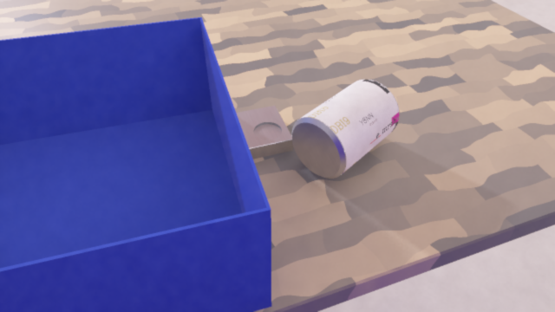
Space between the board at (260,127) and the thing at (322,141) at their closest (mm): 10 mm
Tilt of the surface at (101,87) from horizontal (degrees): 90°
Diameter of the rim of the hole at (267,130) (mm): 34 mm
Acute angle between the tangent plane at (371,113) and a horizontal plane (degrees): 39°
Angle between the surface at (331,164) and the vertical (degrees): 0°
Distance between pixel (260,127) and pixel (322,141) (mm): 104 mm
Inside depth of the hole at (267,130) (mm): 3 mm
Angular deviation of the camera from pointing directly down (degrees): 47°
